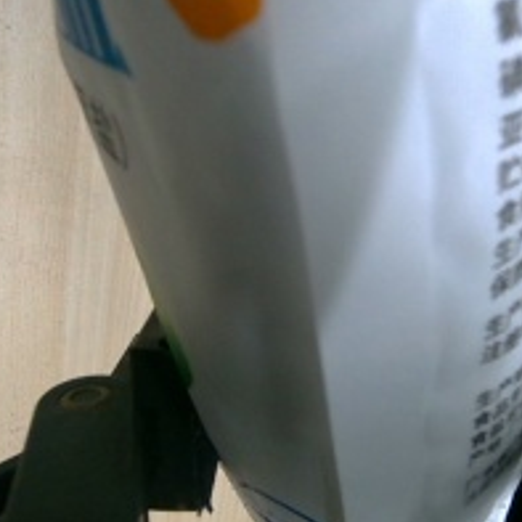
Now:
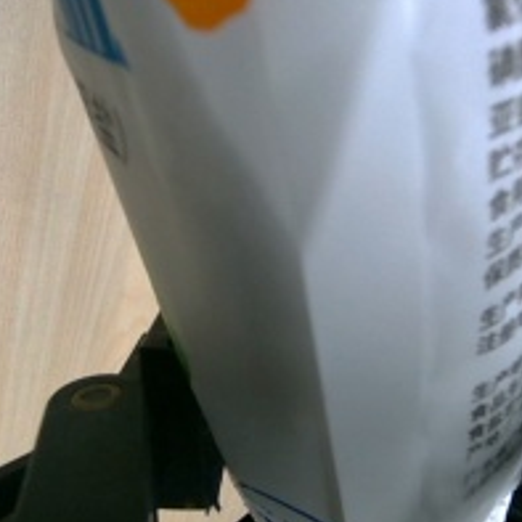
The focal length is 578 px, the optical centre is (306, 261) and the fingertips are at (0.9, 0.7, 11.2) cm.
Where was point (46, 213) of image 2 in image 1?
[86, 212]
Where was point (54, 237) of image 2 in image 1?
[96, 236]
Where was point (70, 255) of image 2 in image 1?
[113, 254]
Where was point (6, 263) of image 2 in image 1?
[51, 265]
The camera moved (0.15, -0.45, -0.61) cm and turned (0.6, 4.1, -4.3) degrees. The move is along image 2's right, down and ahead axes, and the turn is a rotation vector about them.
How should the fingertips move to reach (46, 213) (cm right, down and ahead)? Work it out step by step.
In image 1: (86, 212)
Lens distortion: small
With the camera's turn undone = (86, 212) rotated by (-0.6, -4.1, 4.3) degrees = (42, 198)
Shift in y = 198 - 213 = -15 px
Pixels from centre = 198 - 261 = -63 px
Depth = (focal length · move down - pixels from centre · move ahead) / shift = (578 · (-0.45) - (-63) · (-0.61)) / (-15) = (-260.1 - 38.43) / (-15) = -298.53 / (-15) = 19.9 cm
Right of the camera = (x - centre x) · depth / focal length = (46 - 306) · 19.9 / 578 = -9.0 cm
Down from the camera = (y - centre y) · depth / focal length = (213 - 261) · 19.9 / 578 = -1.7 cm
Offset = (right, down, depth) - fingertips = (-9.0, -1.7, 19.9) - (0.9, 0.7, 11.2) = (-9.9, -2.4, 8.7) cm
Would the fingertips close on that exact spot? no
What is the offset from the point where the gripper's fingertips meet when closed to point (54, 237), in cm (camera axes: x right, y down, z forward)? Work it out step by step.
In image 1: (96, 236)
Lens distortion: small
With the camera's turn undone = (96, 236) rotated by (-0.6, -4.1, 4.3) degrees = (50, 224)
Shift in y = 224 - 237 = -13 px
Pixels from centre = 224 - 261 = -37 px
Depth = (focal length · move down - pixels from centre · move ahead) / shift = (578 · (-0.45) - (-37) · (-0.61)) / (-13) = (-260.1 - 22.57) / (-13) = -282.67 / (-13) = 21.7 cm
Right of the camera = (x - centre x) · depth / focal length = (54 - 306) · 21.7 / 578 = -9.5 cm
Down from the camera = (y - centre y) · depth / focal length = (237 - 261) · 21.7 / 578 = -0.9 cm
Offset = (right, down, depth) - fingertips = (-9.5, -0.9, 21.7) - (0.9, 0.7, 11.2) = (-10.4, -1.6, 10.5) cm
Would the fingertips close on that exact spot? no
